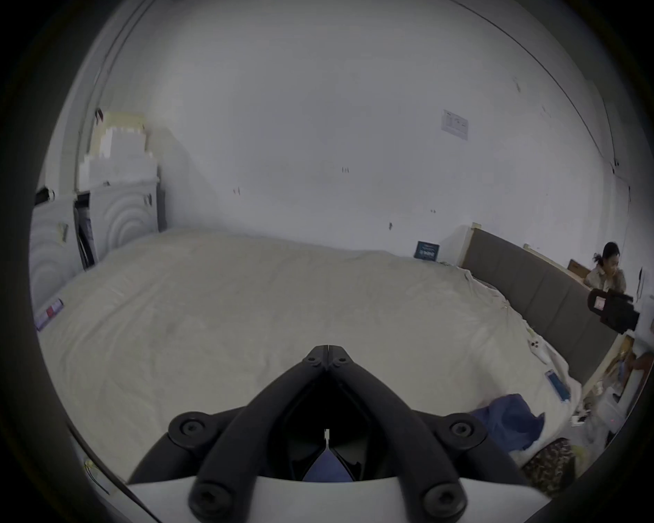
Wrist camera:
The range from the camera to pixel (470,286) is 33.8 inches.
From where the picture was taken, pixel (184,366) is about 11.4 inches away.
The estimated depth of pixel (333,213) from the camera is 45.1 inches.
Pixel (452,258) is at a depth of 49.2 inches.
